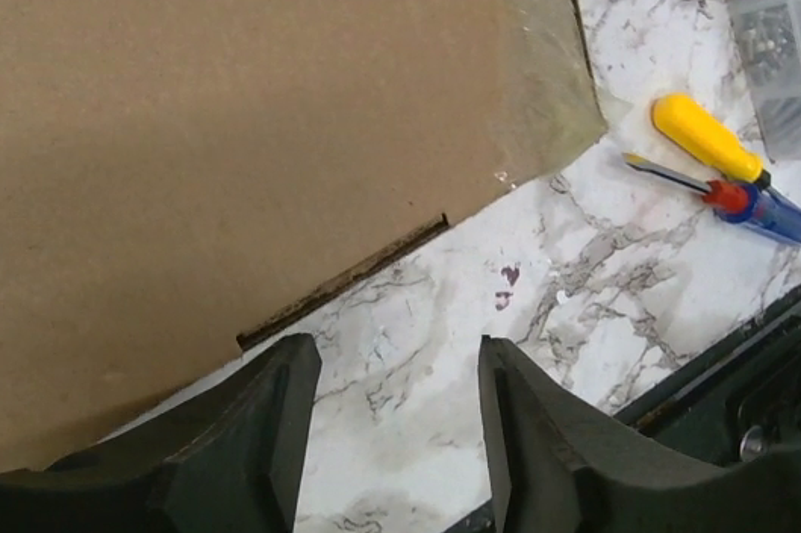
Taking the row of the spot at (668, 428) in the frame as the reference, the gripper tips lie above it.
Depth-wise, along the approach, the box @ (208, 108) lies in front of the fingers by 1.7 cm.
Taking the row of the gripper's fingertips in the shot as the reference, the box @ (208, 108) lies above it.
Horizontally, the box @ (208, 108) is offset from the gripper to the left.
